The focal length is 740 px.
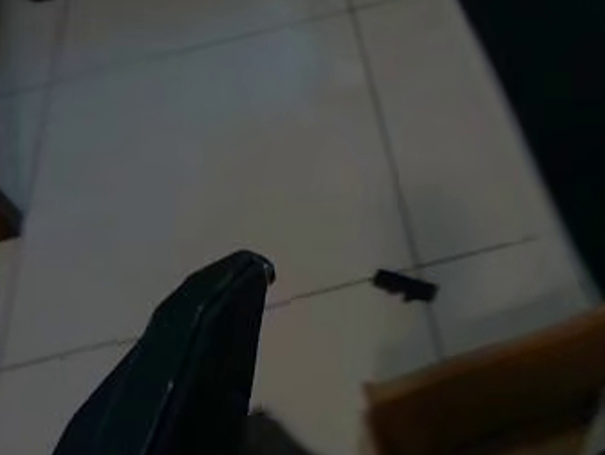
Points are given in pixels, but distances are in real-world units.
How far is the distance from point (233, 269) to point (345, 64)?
1.057 metres

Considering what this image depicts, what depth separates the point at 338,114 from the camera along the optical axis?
1.078 metres

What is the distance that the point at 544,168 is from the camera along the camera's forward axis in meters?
0.933

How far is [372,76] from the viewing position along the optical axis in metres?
1.103

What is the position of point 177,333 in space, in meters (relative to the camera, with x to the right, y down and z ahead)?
(-0.014, 0.012, 0.088)

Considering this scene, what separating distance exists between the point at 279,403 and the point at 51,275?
1.236ft

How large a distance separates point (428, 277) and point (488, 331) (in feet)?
0.330

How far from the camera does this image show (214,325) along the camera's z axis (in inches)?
3.62

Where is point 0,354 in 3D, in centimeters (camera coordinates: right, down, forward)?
(-36.7, 15.4, 99.6)

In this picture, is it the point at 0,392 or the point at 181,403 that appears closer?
the point at 181,403

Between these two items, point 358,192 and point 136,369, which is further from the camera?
point 358,192

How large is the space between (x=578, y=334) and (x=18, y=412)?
65.7 cm

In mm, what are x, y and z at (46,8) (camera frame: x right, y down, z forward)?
(-464, -403, 1396)

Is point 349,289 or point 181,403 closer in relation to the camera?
point 181,403

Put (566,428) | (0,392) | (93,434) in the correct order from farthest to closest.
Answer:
(0,392) → (566,428) → (93,434)

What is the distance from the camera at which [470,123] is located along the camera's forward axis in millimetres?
1006

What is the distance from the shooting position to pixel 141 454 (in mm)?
75

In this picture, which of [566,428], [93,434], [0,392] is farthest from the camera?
[0,392]

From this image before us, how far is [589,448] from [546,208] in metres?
0.302

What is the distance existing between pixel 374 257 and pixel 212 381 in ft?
2.792

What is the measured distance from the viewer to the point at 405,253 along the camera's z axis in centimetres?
92.6

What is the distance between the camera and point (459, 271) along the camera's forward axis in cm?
89.2

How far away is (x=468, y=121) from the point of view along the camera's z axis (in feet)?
3.307
